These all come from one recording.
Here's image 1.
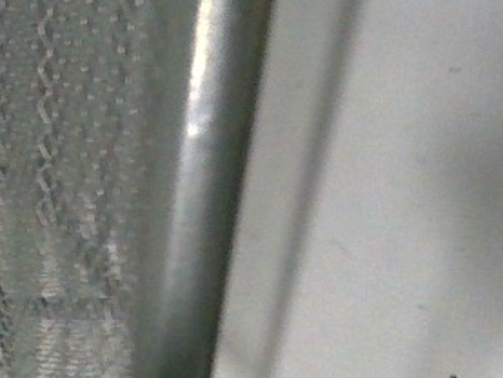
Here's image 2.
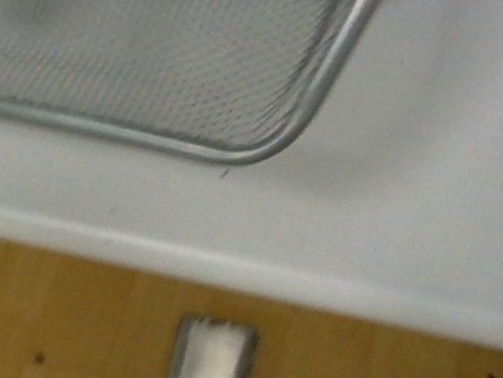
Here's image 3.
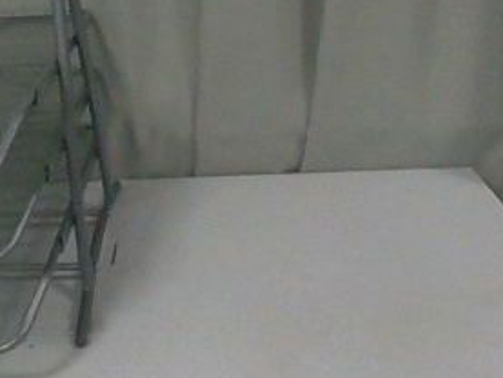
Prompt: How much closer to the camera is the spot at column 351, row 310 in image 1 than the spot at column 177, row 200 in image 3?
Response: 56.2 centimetres

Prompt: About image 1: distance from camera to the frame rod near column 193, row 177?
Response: 7.2 centimetres

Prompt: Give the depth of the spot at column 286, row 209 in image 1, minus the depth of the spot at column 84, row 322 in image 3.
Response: -31.6 centimetres

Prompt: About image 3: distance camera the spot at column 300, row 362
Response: 53.0 centimetres

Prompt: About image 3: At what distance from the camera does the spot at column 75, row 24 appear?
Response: 61.8 centimetres

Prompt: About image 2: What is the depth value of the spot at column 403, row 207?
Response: 30.5 centimetres

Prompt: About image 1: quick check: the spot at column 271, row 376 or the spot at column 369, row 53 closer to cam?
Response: the spot at column 369, row 53

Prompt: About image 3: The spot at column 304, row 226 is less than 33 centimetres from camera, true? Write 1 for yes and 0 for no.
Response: 0

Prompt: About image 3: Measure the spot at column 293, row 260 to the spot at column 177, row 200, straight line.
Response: 16.6 centimetres

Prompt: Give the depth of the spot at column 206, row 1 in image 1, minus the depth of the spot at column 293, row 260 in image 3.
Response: -58.8 centimetres

